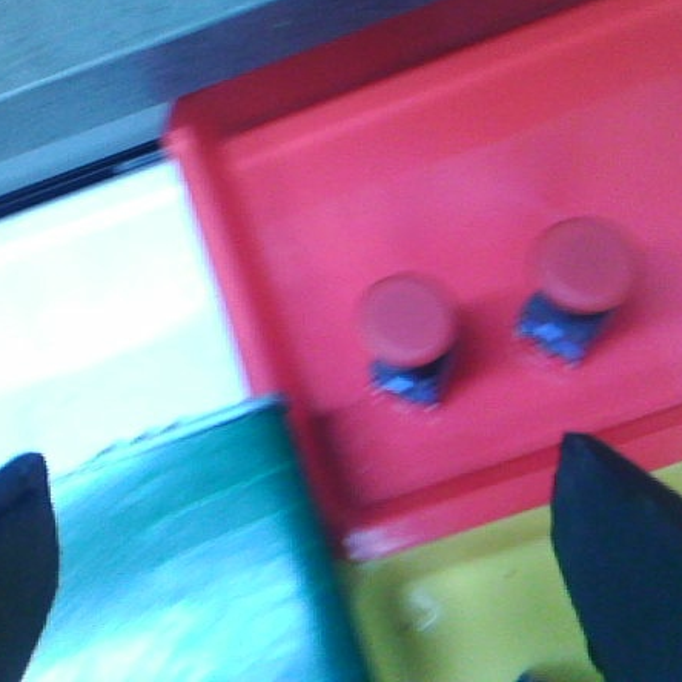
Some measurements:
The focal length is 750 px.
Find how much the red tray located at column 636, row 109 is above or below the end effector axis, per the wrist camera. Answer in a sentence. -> The red tray located at column 636, row 109 is 25 millimetres up.
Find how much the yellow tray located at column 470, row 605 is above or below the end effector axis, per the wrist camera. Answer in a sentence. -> The yellow tray located at column 470, row 605 is 161 millimetres down.
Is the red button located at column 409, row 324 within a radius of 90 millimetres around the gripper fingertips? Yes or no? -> No.
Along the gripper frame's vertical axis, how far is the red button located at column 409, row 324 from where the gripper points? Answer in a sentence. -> It's 39 millimetres down.
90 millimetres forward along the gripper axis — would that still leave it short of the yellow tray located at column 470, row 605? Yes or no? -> Yes.
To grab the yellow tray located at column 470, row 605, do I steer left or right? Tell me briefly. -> Right.
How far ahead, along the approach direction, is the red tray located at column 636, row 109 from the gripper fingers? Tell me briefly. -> Roughly 289 millimetres ahead of the tips.
